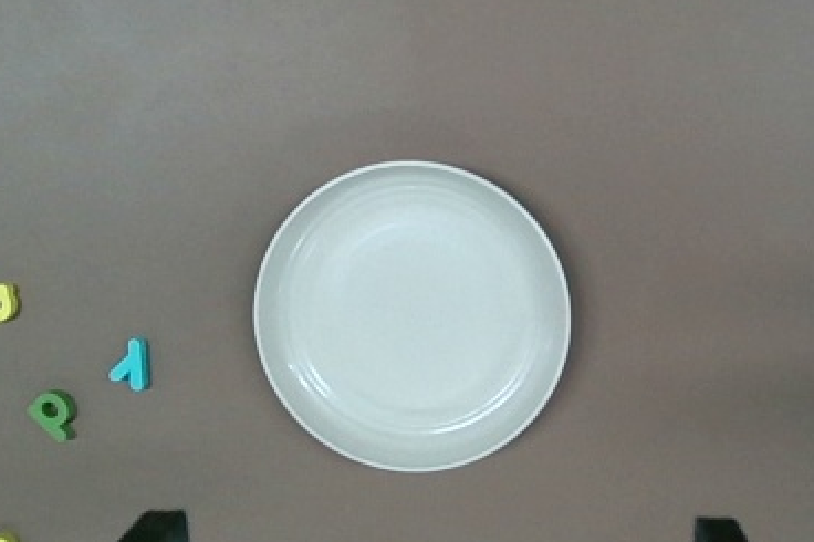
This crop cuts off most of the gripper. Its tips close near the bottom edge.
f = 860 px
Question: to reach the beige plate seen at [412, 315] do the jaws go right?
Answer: No

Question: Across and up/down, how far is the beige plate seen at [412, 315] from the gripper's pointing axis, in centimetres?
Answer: The gripper should go 4.5 centimetres to the left and 4.4 centimetres down.

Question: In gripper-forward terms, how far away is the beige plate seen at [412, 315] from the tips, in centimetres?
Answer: About 38.7 centimetres, forward only.

